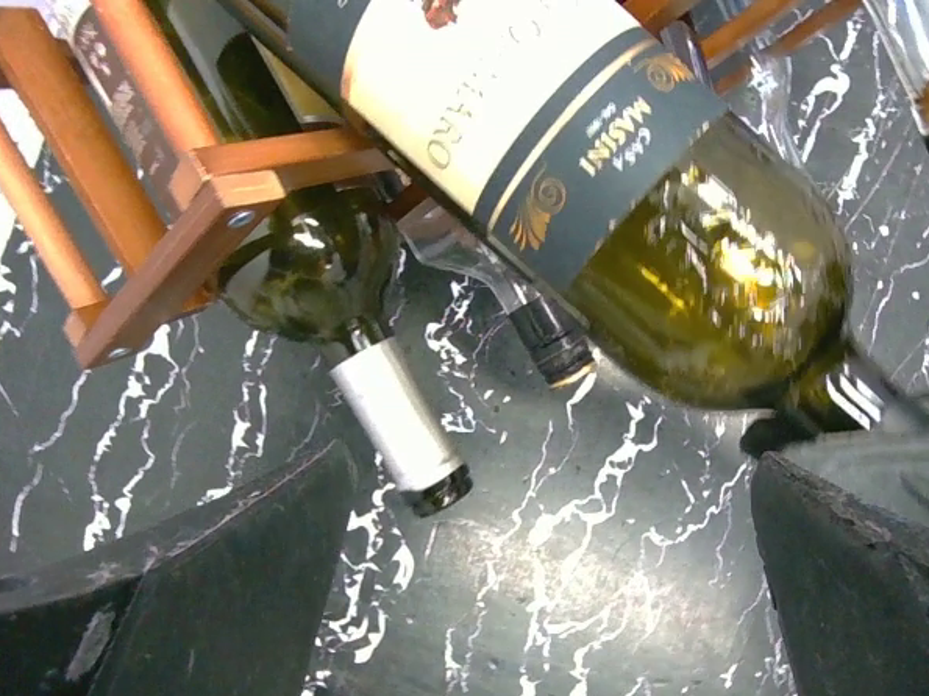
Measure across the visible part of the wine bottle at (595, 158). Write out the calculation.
True span: about 6.5 cm
Opposite edges: (506, 258), (682, 64)
Span in pixels = sqrt((682 - 506)^2 + (258 - 64)^2) = 262 px
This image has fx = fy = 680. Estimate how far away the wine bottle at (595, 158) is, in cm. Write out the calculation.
Depth = focal length * true span / span in pixels = 680 * 6.5 / 262 = 16.9 cm
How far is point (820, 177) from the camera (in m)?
0.442
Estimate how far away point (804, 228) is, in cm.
16.6
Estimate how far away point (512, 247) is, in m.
0.175
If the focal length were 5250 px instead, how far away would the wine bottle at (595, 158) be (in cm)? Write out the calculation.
Depth = focal length * true span / span in pixels = 5250 * 6.5 / 262 = 130.2 cm
